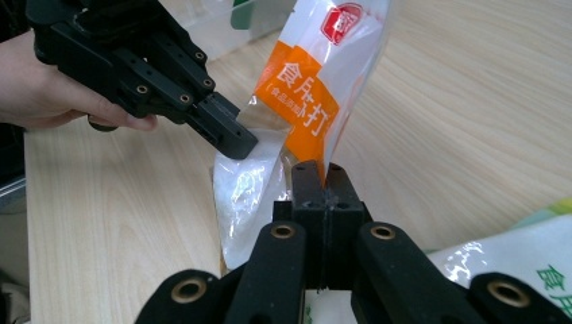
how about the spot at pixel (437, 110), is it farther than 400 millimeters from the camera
No.

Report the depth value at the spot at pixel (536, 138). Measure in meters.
Roughly 0.231 meters.

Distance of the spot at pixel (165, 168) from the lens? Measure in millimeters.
Roughly 259 millimeters.

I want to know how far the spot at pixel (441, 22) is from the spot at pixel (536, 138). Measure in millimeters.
Roughly 185 millimeters.

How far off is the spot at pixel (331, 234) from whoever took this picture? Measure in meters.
Roughly 0.076 meters.

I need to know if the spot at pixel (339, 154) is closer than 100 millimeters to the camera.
No.

